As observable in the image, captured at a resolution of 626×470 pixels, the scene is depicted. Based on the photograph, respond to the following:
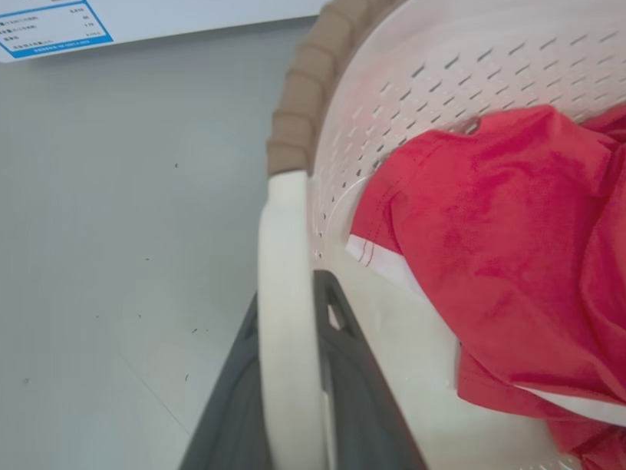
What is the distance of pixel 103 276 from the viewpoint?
25.4 centimetres

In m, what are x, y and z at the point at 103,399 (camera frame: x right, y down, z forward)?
(-0.141, 0.111, 0.251)

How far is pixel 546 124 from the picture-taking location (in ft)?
0.657

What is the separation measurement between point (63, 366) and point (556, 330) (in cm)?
29.9

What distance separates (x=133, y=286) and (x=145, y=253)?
0.024m

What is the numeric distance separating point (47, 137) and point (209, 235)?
0.448ft

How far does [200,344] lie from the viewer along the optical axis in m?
0.254

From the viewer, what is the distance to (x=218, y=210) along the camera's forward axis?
9.93 inches

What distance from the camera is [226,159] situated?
253 mm

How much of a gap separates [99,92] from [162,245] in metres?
0.118

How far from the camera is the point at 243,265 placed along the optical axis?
254mm

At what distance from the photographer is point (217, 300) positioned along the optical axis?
255mm

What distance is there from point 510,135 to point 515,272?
7.3 centimetres

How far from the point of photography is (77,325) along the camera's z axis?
25.3cm

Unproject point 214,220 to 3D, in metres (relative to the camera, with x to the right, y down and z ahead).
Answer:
(-0.066, -0.010, 0.252)

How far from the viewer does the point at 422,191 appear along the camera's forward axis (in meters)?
0.204

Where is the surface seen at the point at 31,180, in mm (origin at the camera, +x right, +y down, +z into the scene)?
(-198, -38, 256)

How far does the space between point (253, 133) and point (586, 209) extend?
0.202 meters
